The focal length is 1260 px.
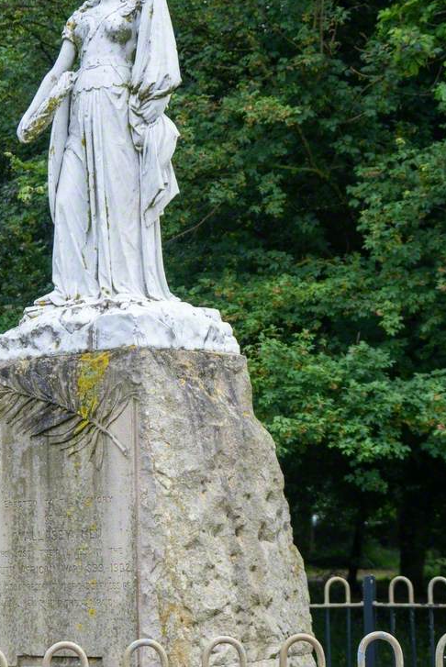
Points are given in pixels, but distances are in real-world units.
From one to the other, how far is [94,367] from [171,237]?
6433 mm

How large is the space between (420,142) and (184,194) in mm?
2470

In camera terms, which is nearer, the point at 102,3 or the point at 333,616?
the point at 102,3

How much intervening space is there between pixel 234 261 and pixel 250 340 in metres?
1.05

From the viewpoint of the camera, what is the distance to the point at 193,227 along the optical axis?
39.4 feet

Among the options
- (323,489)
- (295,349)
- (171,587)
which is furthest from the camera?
(323,489)

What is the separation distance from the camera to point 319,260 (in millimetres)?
12112

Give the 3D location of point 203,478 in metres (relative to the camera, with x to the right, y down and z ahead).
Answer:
(-0.09, 0.66, 5.75)

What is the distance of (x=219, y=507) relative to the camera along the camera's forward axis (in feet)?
19.0

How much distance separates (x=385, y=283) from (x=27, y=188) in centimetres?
333

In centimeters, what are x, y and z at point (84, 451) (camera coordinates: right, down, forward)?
(-63, 54, 570)

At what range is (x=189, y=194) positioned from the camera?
39.0ft

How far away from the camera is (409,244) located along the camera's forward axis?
37.0 feet

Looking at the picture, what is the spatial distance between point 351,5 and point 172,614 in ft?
30.6

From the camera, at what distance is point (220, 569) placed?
5693mm

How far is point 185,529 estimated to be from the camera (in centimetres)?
556

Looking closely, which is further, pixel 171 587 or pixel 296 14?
pixel 296 14

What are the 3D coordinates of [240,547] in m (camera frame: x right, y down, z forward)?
(0.08, 1.00, 5.89)

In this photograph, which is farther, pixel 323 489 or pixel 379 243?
pixel 323 489

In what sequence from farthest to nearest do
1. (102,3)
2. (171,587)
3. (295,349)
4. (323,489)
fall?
1. (323,489)
2. (295,349)
3. (102,3)
4. (171,587)

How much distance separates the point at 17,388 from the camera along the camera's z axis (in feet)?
19.6

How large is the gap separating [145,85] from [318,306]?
5.49m

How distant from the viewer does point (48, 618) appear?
5.69 meters
